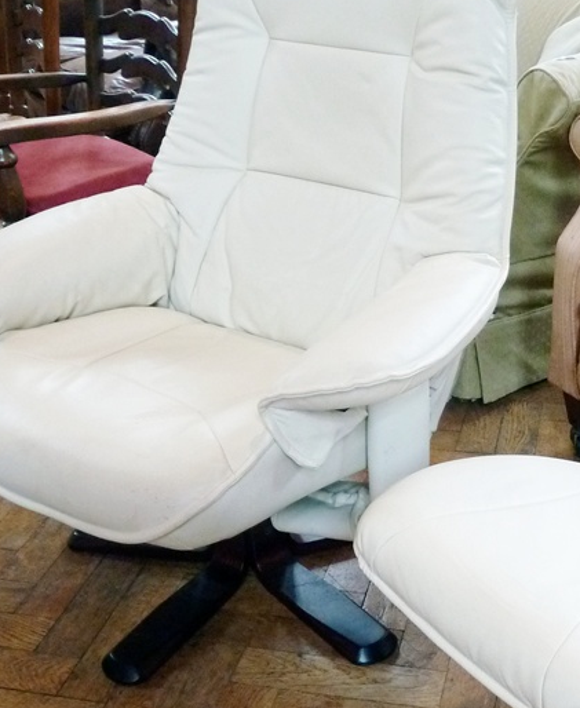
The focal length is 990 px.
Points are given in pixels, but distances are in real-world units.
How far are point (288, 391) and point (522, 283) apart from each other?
3.68ft

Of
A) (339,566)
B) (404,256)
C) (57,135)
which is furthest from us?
(57,135)

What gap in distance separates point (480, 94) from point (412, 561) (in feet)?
2.23

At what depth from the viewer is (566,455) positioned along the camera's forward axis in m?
1.96

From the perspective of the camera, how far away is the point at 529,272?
6.87ft

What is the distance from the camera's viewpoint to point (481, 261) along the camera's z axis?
1.34 meters

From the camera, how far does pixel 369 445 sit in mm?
1212

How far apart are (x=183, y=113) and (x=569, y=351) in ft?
2.69

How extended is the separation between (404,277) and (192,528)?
0.45 m

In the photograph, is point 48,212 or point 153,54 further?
point 153,54

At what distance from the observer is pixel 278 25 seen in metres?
1.57

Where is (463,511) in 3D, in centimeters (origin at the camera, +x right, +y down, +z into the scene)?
(19, 18, 109)

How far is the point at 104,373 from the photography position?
1.37 metres

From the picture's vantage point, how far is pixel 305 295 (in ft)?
5.02

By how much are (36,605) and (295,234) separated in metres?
0.74

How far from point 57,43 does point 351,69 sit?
136 cm

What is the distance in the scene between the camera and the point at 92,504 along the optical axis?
1.19 metres

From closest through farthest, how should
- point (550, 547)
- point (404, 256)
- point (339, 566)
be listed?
1. point (550, 547)
2. point (404, 256)
3. point (339, 566)

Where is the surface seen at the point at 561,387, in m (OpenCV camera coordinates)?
(0.53, 0.07, 1.88)

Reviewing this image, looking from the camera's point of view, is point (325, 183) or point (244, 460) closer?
point (244, 460)

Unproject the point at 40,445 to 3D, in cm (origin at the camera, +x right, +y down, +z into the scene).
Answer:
(-30, 11, 123)

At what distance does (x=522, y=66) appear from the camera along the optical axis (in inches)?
96.5

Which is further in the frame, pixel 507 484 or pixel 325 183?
pixel 325 183
